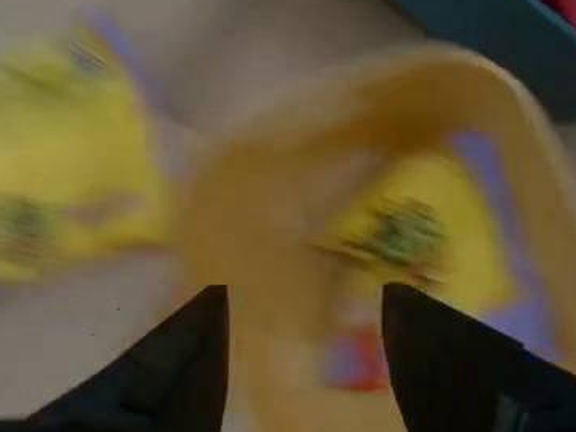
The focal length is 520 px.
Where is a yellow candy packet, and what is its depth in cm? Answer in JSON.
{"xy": [40, 109], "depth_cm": 17.2}
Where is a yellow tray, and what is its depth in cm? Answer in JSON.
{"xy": [413, 95], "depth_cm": 14.6}
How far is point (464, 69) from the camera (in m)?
0.135
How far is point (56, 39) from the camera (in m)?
0.185
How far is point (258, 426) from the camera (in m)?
0.184
